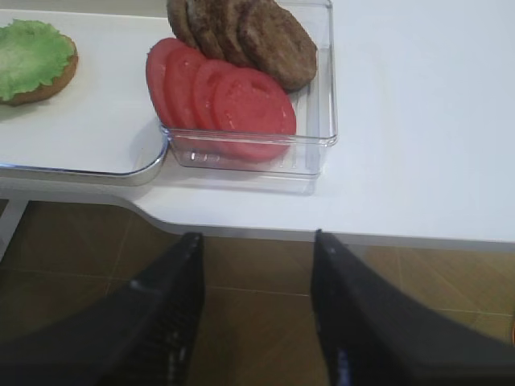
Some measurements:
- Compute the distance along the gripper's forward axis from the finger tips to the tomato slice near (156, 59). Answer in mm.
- 201 mm.
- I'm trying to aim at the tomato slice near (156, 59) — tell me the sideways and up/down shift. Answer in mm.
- Left 75 mm / up 44 mm.
